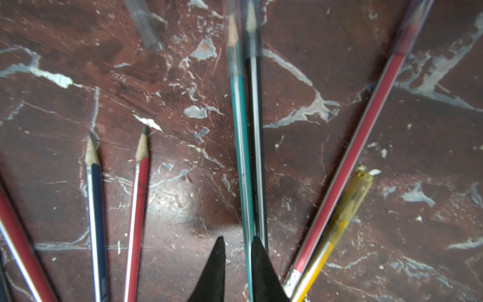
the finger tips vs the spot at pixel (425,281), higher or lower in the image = Higher.
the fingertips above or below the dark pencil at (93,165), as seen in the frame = Below.
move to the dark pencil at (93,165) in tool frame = Left 8.2 cm, up 3.7 cm, forward 1.9 cm.
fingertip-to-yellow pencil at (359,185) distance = 8.3 cm.
